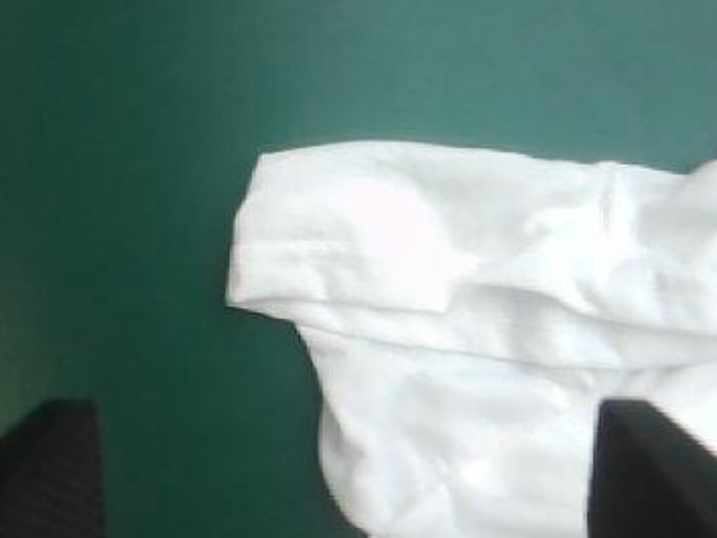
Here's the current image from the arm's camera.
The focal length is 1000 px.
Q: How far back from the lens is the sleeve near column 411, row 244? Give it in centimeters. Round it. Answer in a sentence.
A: The estimated depth of the sleeve near column 411, row 244 from the camera is 33 cm.
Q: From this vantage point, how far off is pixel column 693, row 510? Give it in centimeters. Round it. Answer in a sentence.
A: In camera coordinates, pixel column 693, row 510 has a depth of 9 cm.
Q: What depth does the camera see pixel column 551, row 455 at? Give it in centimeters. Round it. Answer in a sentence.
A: The camera sees pixel column 551, row 455 at a depth of 33 cm.
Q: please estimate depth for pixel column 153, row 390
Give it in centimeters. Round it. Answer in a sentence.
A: Pixel column 153, row 390 sits 33 cm from the camera.
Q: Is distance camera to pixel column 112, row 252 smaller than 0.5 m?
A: yes
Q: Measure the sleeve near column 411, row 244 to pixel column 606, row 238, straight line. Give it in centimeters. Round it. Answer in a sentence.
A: Taking depth into account, the sleeve near column 411, row 244 and pixel column 606, row 238 are 6 cm apart.
